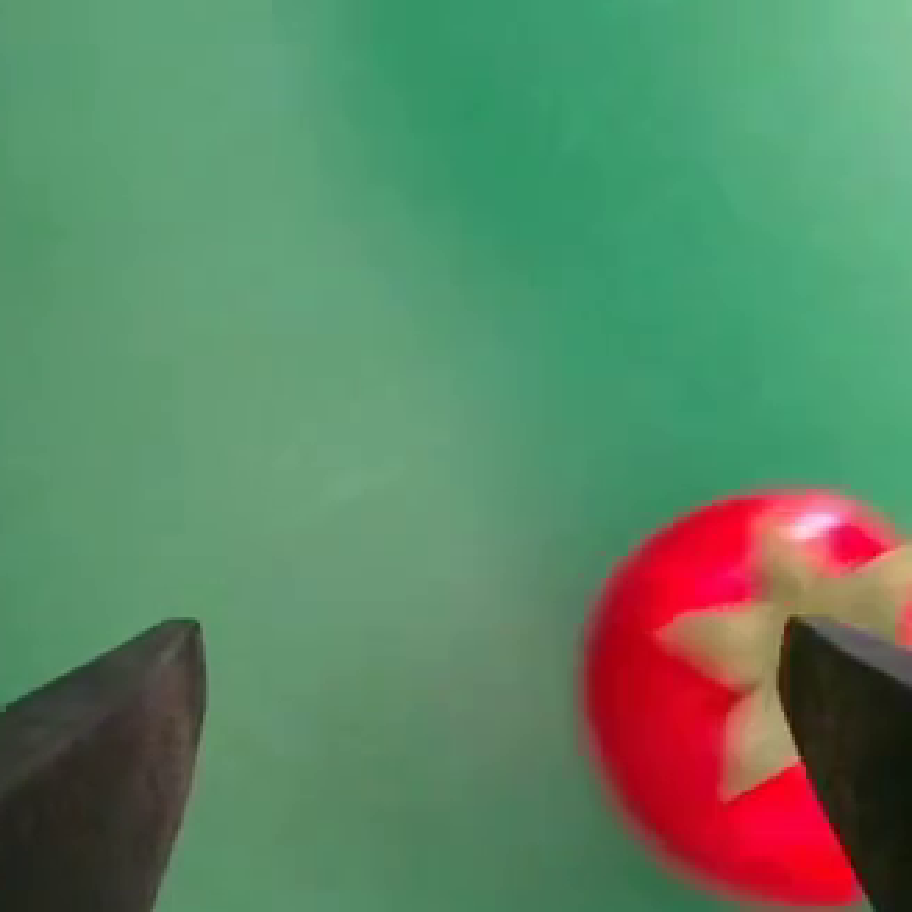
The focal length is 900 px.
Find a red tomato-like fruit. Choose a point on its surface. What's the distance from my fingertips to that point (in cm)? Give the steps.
Where the fingertips would meet: pixel (513, 653), depth ≈ 10.9 cm
Red tomato-like fruit: pixel (768, 557), depth ≈ 14.8 cm
Forward = object depth − fingertip depth = 14.8 − 10.9 = 3.9 cm
Right of the fingertips ≈ 4.6 cm
Down from the fingertips ≈ -0.9 cm
Total distance = √(forward² + right² + down²) = √(3.9² + 4.6² + (-0.9)²) = 6.1 cm
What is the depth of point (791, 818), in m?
0.142
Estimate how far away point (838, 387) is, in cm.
22.0
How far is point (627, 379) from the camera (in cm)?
23.0
